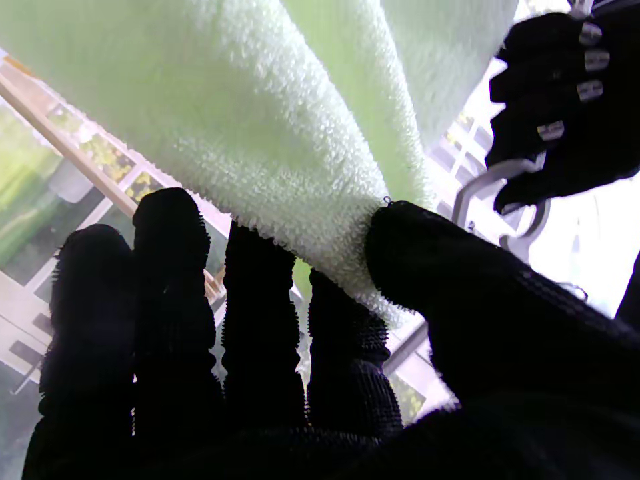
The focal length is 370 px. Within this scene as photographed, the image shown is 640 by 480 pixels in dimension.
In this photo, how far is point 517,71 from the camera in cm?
24.0

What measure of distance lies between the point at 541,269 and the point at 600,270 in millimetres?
191

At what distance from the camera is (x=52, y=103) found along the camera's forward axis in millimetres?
440

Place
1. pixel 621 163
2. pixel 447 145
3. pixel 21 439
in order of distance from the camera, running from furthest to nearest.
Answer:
pixel 447 145 → pixel 21 439 → pixel 621 163

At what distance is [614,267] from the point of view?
0.870 metres

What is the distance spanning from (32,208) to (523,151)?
0.520 meters

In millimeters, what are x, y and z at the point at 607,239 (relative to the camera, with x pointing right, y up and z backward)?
(623, 2, -874)

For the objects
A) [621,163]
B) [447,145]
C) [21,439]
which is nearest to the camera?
[621,163]

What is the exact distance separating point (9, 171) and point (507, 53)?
0.535 metres

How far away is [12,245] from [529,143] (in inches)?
21.28

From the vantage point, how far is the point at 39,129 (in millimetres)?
320

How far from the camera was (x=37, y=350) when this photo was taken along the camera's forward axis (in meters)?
0.416

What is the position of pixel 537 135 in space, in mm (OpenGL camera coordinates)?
(128, 62, -233)

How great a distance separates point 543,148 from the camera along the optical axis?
235 mm

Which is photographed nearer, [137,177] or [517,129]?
[517,129]

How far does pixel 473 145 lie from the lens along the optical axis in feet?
2.465

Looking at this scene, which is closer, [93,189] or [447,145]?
[93,189]

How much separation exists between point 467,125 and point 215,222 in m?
0.540

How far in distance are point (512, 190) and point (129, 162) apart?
1.469 ft

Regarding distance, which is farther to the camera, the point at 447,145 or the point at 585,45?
the point at 447,145

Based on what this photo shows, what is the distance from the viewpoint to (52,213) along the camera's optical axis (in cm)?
42.8

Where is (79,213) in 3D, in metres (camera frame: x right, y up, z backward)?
(-0.314, 0.035, -0.440)

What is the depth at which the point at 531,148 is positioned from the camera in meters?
0.235
